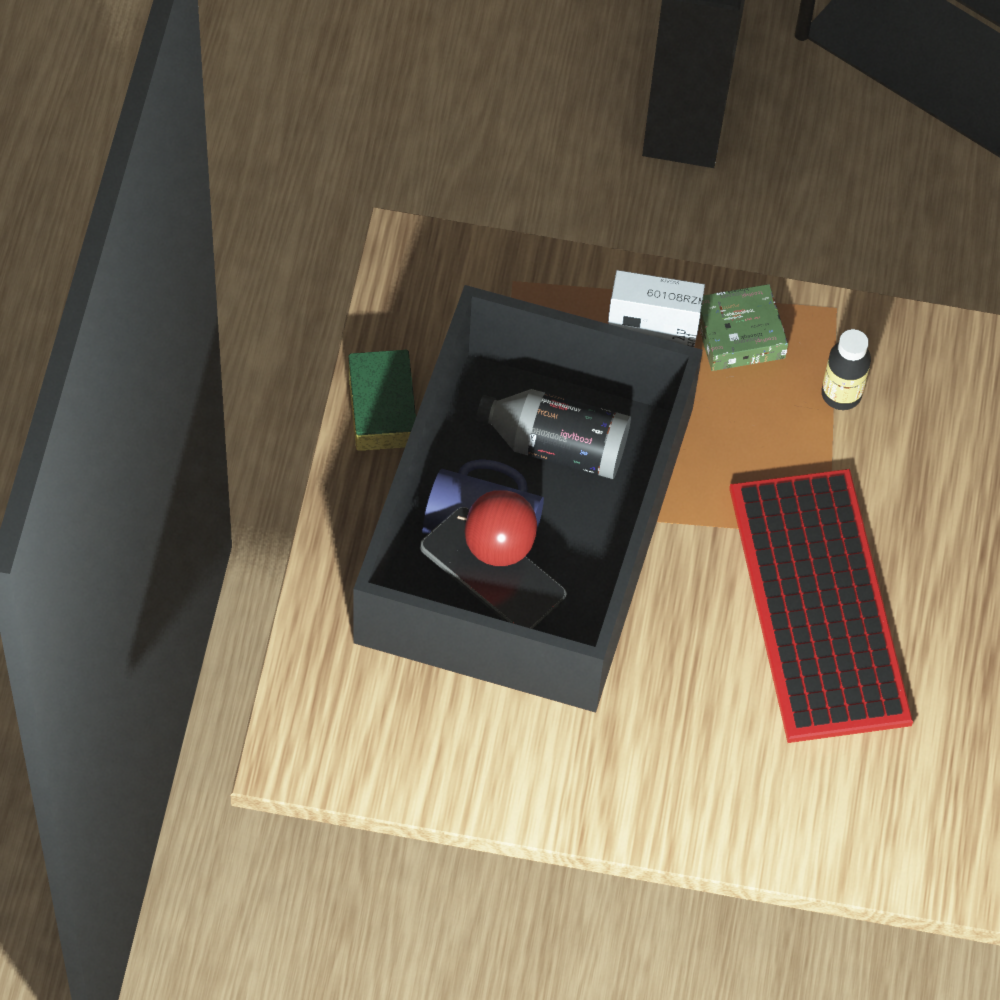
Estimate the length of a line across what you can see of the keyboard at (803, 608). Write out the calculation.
Physical size ≈ 13.2 cm
Edges: (759, 619), (880, 591)
Size in pixels = sqrt((880 - 759)^2 + (619 - 591)^2) = 124 px
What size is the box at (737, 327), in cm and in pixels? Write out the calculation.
Physical size ≈ 8.8 cm
Edges: (701, 334), (780, 320)
Size in pixels = sqrt((780 - 701)^2 + (334 - 320)^2) = 80 px
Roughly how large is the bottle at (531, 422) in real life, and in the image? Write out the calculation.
Physical size ≈ 16.2 cm
Edges: (478, 407), (623, 448)
Size in pixels = sqrt((623 - 478)^2 + (448 - 407)^2) = 151 px
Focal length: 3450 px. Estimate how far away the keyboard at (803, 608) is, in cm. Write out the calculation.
Distance from the camera = focal length * physical size / size in pixels = 3450 * 13.2 / 124 = 367.3 cm
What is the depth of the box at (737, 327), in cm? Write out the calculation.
Distance from the camera = focal length * physical size / size in pixels = 3450 * 8.8 / 80 = 379.5 cm
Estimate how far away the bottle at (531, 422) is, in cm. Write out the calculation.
Distance from the camera = focal length * physical size / size in pixels = 3450 * 16.2 / 151 = 370.1 cm
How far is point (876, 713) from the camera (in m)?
3.513
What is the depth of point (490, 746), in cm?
349.8
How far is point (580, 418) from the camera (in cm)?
360.8
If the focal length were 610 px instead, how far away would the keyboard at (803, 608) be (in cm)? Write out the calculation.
Distance from the camera = focal length * physical size / size in pixels = 610 * 13.2 / 124 = 64.9 cm
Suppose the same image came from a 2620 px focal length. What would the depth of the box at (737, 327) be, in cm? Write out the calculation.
Distance from the camera = focal length * physical size / size in pixels = 2620 * 8.8 / 80 = 288.2 cm
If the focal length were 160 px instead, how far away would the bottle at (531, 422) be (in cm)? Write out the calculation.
Distance from the camera = focal length * physical size / size in pixels = 160 * 16.2 / 151 = 17.2 cm
